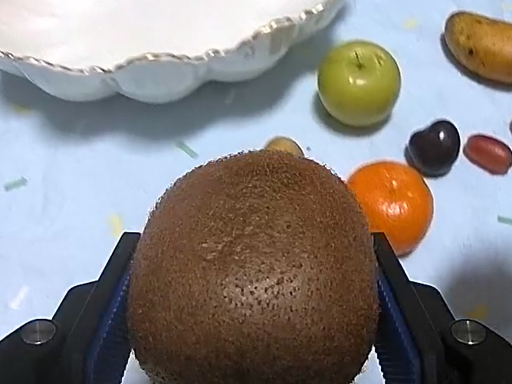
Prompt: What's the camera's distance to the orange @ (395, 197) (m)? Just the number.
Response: 0.200

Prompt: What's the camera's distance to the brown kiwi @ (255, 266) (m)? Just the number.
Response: 0.083

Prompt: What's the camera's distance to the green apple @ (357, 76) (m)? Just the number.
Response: 0.247

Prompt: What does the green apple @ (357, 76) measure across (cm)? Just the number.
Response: 4.6

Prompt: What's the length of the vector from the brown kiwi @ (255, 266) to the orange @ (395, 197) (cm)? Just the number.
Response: 13.3

